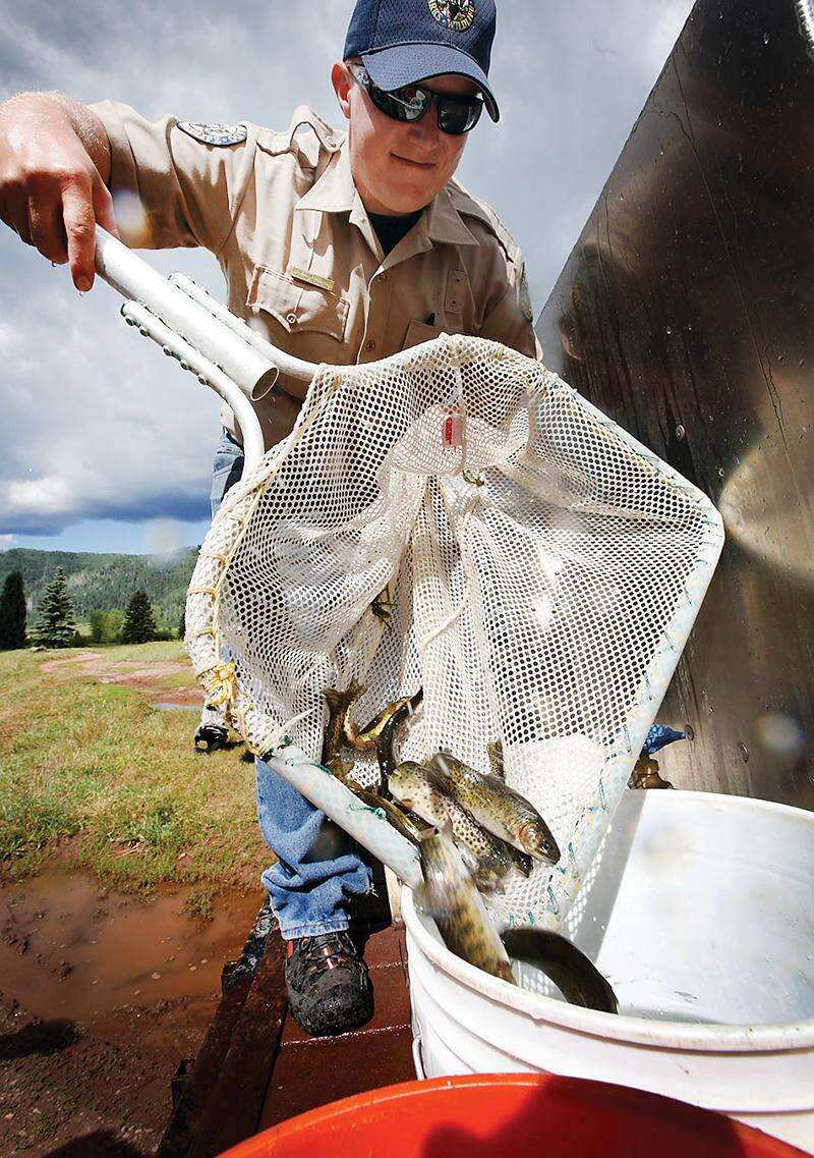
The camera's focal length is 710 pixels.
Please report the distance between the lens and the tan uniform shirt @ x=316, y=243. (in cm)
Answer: Looks like 84.3 cm.
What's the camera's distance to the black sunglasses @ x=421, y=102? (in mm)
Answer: Roughly 747 mm.
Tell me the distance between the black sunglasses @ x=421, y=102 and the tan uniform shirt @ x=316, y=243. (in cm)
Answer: That's roughly 18.5 cm.
